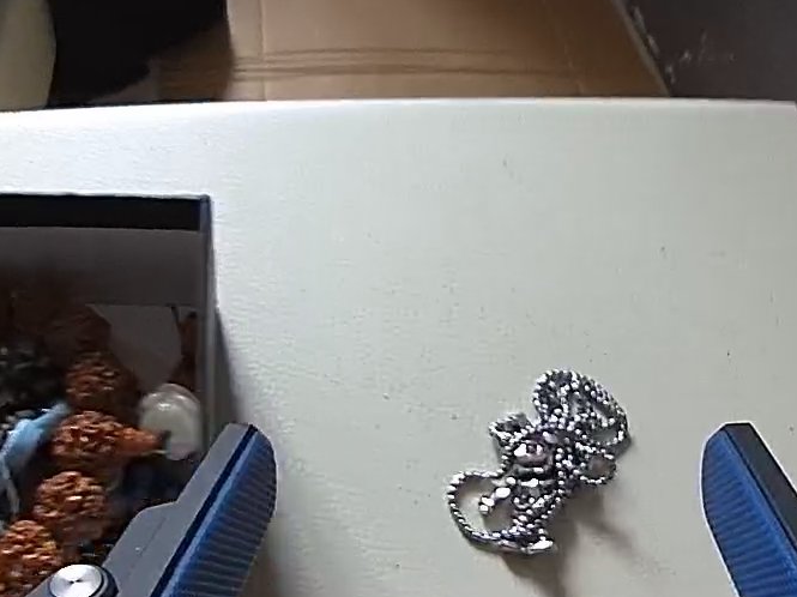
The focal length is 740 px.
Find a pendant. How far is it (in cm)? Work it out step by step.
Position in the image: (542, 476)
Edge pixels: (490, 426), (574, 495)
Apparent size = √((574 − 490)² + (495 − 426)²) = 109 px
Real size ≈ 3.4 cm
Depth = focal length × real size ÷ apparent size = 740 × 3.4 ÷ 109 = 23.1 cm
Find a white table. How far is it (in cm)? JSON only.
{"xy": [479, 246], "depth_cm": 26.3}
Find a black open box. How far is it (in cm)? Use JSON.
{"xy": [24, 402], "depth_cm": 16.9}
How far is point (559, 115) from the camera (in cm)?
30.9
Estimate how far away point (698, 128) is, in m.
0.326
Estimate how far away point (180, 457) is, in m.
0.172
